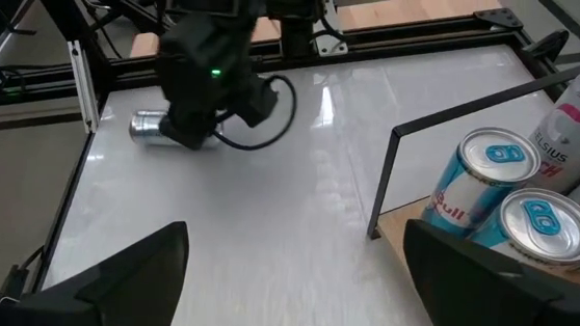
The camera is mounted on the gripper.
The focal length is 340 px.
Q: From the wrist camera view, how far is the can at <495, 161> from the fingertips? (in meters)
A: 0.206 m.
